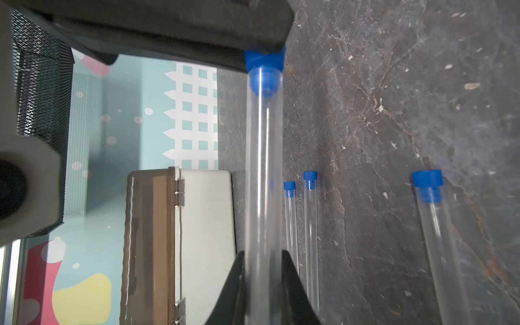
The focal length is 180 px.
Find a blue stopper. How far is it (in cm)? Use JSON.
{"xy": [428, 181], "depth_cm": 12.2}
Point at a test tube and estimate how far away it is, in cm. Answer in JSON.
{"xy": [434, 209], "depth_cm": 12.8}
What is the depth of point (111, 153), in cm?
48.2
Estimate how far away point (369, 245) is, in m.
0.166
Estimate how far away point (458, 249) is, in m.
0.117
